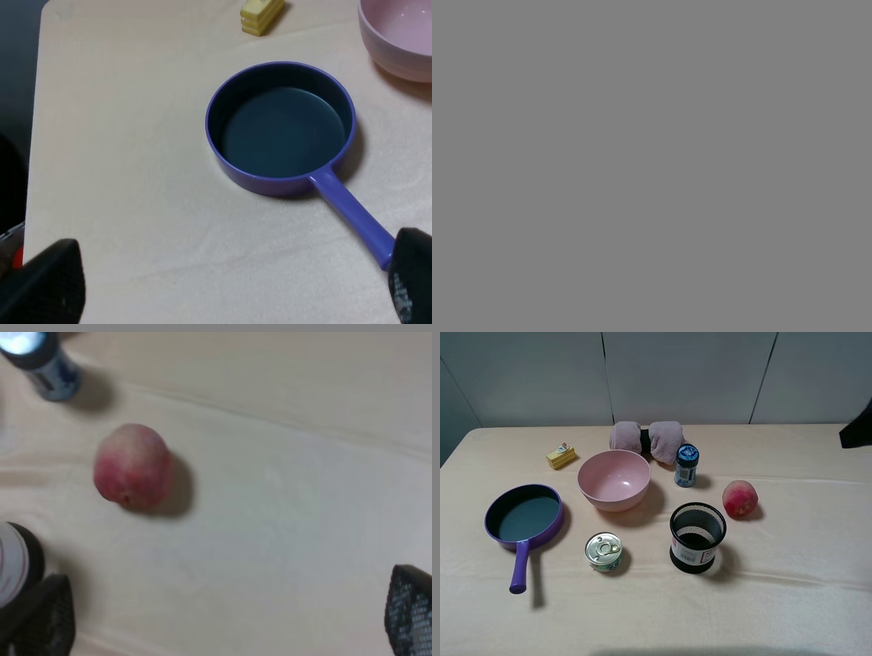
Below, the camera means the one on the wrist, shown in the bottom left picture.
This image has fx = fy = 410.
The forward offset of the bottle at x=40, y=363 from the gripper's fingertips along the gripper's pointing direction is 10.3in.
Relative to my fingers, the bottle at x=40, y=363 is on my left.
In the wrist camera image, pointing straight at the bottle at x=40, y=363 requires the gripper to move up.
